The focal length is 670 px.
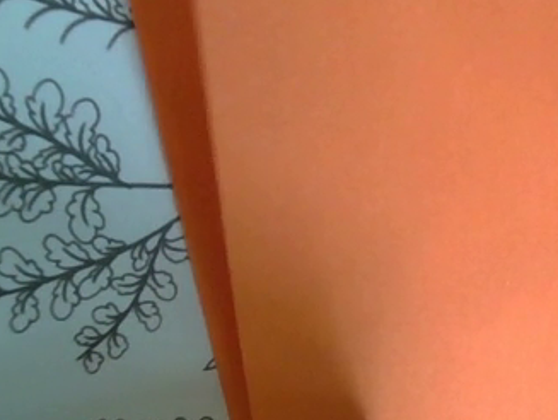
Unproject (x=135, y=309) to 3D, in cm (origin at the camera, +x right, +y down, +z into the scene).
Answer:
(-1.6, 1.1, 7.6)

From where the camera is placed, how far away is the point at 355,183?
0.083m

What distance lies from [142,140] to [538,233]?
5.9 cm

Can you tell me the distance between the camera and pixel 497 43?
8.7 cm

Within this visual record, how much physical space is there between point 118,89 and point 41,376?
0.031 m

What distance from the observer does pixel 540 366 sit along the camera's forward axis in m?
0.101

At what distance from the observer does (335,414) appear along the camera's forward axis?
89 mm

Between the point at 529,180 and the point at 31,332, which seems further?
the point at 529,180

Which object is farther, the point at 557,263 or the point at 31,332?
the point at 557,263

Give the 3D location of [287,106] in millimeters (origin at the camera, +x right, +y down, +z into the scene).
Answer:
(1, -12, 78)

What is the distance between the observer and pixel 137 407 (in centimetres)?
7.8

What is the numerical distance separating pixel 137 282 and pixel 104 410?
1.5 cm

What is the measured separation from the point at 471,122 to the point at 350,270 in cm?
2.6

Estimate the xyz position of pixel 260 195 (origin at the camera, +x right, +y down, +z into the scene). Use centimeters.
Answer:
(-0.2, -0.2, 7.9)

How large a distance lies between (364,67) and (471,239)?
29 millimetres

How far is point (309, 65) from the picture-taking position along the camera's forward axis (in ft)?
0.256

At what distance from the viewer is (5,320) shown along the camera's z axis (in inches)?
2.79

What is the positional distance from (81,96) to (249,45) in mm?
19

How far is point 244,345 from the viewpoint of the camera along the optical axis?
0.268ft

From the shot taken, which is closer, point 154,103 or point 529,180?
point 154,103

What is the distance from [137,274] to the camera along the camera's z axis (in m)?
0.075
